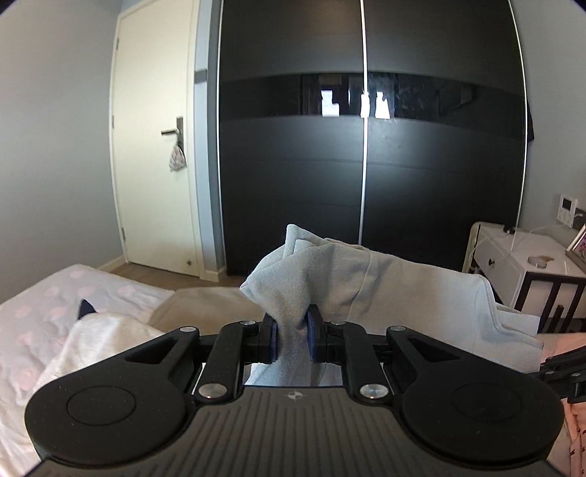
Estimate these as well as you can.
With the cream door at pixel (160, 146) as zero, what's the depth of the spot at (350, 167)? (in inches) -9.1 inches
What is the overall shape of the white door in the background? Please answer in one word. Rectangular
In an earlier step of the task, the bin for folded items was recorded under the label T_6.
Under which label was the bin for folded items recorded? The bin for folded items was recorded under the label T_6.
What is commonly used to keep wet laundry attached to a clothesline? Clothes pegs
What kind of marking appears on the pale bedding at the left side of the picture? Scattered pale pink patches
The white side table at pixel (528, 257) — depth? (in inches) 22.8 inches
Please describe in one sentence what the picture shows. A black two-fingered gripper is holding a crumpled pale fabric item in a bedroom, with a dark wardrobe and a door in the background.
